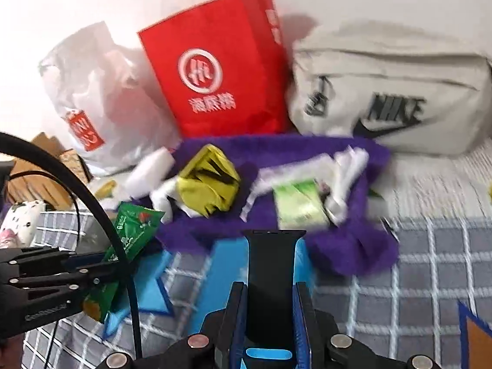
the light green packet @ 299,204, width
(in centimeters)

5.5 centimeters

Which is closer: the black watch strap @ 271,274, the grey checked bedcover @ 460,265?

the black watch strap

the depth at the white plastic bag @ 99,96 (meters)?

0.389 meters

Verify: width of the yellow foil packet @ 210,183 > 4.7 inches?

no

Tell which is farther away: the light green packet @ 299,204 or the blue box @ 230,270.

the light green packet

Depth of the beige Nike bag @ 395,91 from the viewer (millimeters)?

320 millimeters

